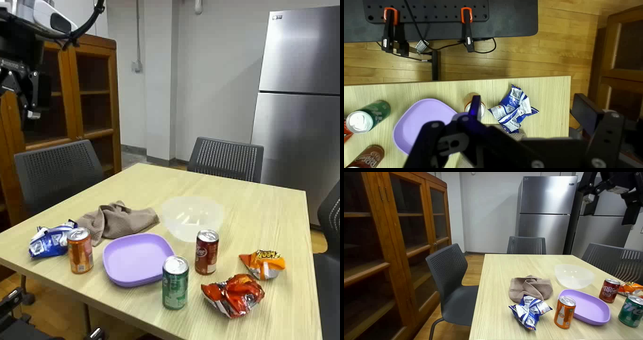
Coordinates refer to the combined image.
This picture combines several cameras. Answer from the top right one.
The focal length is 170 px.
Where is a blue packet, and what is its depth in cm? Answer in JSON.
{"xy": [515, 109], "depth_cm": 50.3}
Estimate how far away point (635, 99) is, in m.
1.110
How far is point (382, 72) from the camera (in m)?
1.137
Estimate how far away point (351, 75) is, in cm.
110.6
